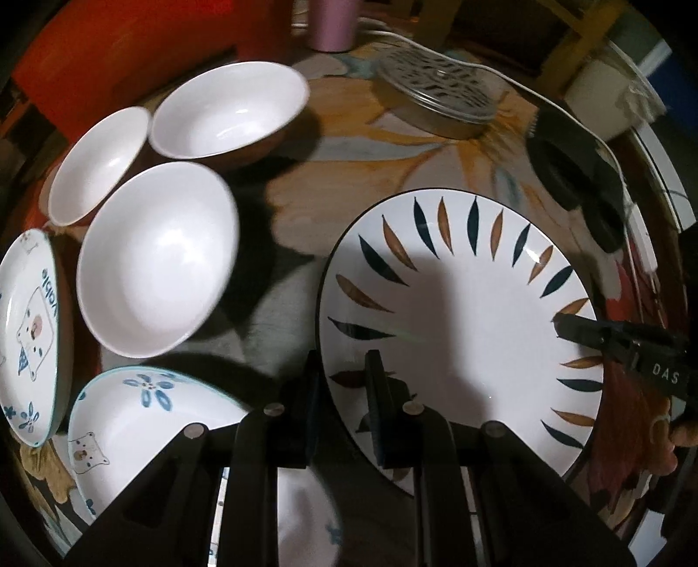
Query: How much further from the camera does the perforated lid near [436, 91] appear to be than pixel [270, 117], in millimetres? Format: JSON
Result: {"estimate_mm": 26}
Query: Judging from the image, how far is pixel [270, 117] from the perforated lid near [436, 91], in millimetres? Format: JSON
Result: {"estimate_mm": 150}
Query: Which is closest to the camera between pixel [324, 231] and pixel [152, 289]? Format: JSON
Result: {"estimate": "pixel [152, 289]"}
